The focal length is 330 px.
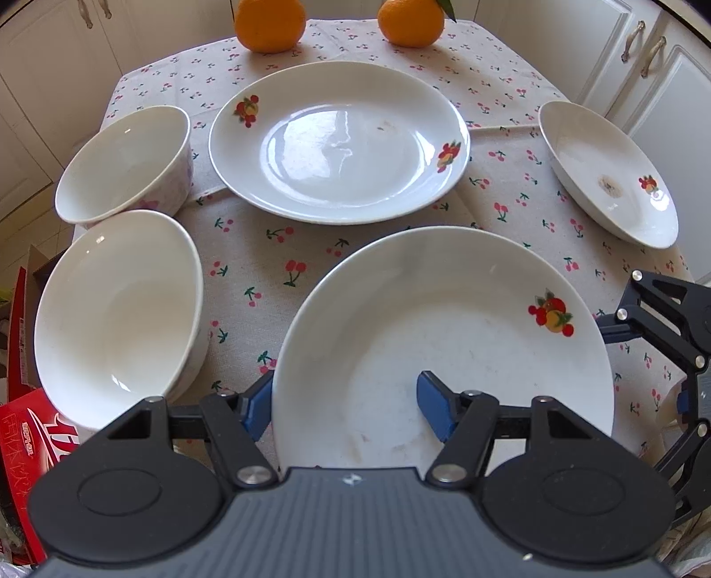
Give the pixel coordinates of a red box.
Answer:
[26, 439]

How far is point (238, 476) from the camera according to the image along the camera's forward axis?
0.059m

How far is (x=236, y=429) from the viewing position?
77 millimetres

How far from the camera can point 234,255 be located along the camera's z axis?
0.198 meters

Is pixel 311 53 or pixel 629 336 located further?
pixel 311 53

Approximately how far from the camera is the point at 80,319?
14.3 cm

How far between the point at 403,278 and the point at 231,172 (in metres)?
0.127

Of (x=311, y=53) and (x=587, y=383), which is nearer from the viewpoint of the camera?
(x=587, y=383)

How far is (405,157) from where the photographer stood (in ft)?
0.757

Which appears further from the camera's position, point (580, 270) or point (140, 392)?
point (580, 270)

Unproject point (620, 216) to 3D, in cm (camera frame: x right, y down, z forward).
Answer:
(24.8, -7.6, 22.6)

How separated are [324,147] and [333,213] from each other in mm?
84

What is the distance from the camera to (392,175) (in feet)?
0.735

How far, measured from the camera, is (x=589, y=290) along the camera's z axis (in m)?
0.201

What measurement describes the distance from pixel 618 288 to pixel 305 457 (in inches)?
10.14

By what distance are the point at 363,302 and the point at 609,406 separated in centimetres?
14.6

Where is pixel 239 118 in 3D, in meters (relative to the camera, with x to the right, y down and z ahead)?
(-0.087, -0.138, 0.216)

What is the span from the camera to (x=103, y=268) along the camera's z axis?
15.0cm
